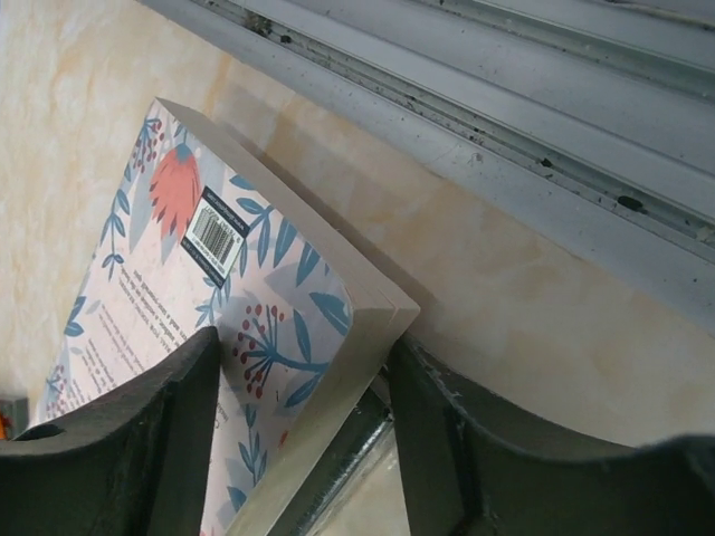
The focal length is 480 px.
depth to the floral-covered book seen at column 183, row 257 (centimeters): 15.3
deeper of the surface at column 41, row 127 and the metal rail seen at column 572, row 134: surface at column 41, row 127
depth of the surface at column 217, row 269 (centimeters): 14.3
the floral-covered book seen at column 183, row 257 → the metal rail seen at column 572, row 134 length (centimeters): 11.9
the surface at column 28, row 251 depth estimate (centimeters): 34.6
